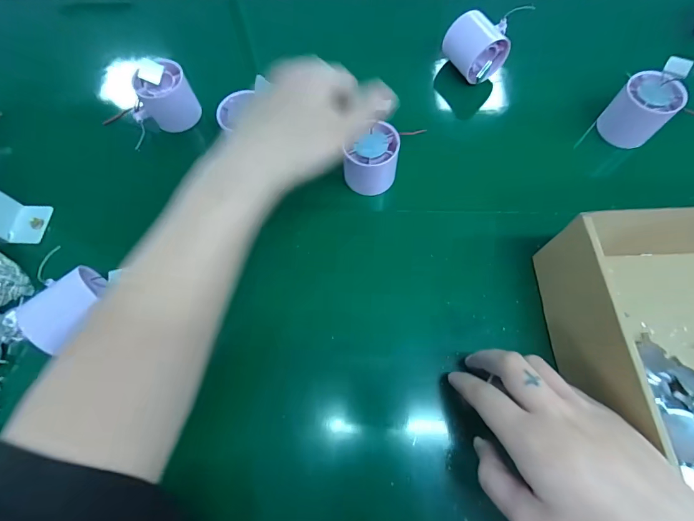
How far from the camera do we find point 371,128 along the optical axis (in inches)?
14.21

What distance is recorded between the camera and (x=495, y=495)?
0.217 m

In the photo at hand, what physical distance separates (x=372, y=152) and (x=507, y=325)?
196 millimetres

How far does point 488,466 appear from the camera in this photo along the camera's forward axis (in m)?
0.228

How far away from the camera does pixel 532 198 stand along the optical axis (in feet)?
2.525

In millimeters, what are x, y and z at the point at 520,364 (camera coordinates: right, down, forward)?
(114, 68, 241)

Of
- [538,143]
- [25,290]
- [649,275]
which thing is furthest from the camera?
[538,143]

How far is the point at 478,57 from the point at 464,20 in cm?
4.2

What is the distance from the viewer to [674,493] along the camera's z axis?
0.597 feet

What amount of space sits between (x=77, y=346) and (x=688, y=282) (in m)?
0.500

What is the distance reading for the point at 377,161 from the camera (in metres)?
0.343

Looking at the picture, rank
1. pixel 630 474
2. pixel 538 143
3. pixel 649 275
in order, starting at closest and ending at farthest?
pixel 630 474, pixel 649 275, pixel 538 143

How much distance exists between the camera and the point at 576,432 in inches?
8.00

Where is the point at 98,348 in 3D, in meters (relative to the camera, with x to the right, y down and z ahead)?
(-0.135, 0.048, 0.199)

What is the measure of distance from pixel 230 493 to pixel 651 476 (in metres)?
0.368

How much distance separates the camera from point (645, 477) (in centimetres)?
18.7

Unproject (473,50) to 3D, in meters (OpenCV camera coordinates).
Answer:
(0.138, -0.229, 0.402)

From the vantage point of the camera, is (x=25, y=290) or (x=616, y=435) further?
(x=25, y=290)

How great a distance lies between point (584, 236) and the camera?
0.862ft

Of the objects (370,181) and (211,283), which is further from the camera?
(370,181)

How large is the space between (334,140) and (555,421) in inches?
8.89

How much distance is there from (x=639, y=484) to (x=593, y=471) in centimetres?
2.2

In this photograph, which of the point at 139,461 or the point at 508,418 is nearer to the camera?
the point at 139,461
